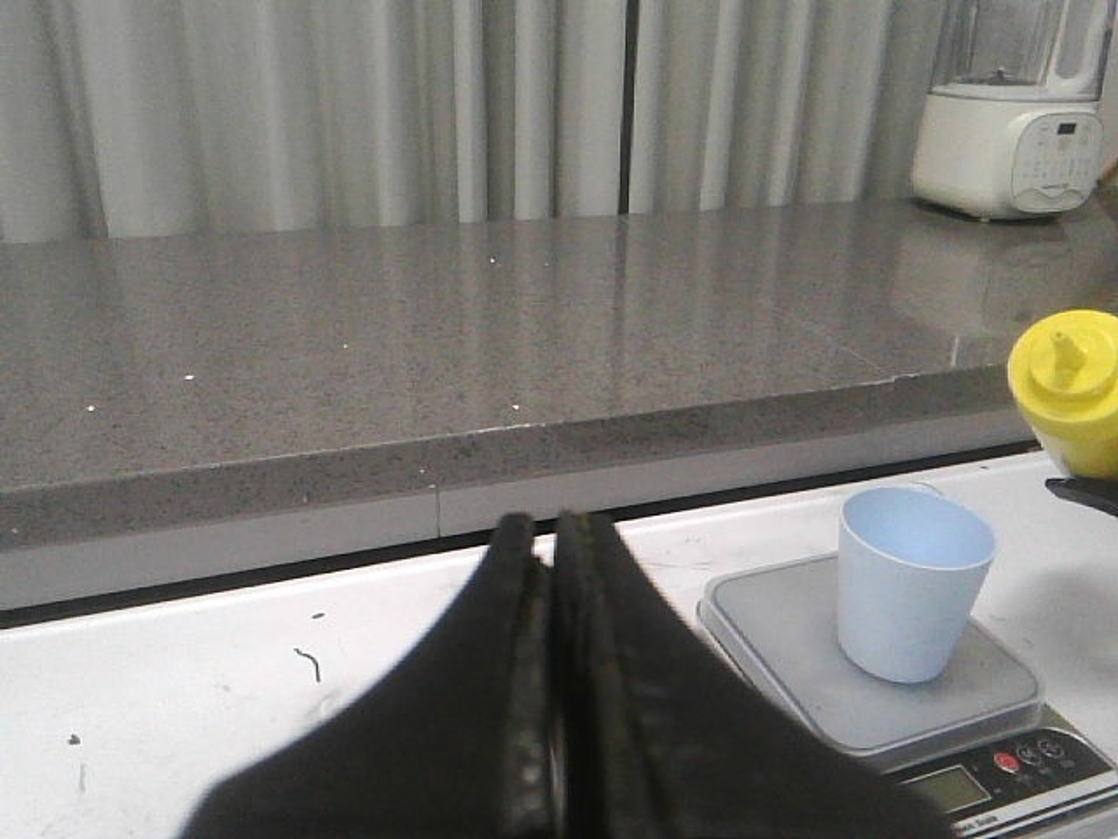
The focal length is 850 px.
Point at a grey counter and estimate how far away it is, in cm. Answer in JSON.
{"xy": [439, 350], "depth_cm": 73.8}
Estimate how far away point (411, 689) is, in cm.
7.6
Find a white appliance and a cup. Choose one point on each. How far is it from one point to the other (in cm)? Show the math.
White appliance: at (1012, 131), depth ~ 114.9 cm
Cup: at (909, 586), depth ~ 42.1 cm
Difference in the image plane ~ 60.9 cm
Depth difference = 114.9 - 42.1 = 72.8 cm
Straight-line distance = sqrt(difference in the image plane**2 + depth difference**2) = sqrt(60.9**2 + 72.8**2) = 94.9 cm
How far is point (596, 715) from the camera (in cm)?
7.9
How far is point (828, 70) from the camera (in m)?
1.31
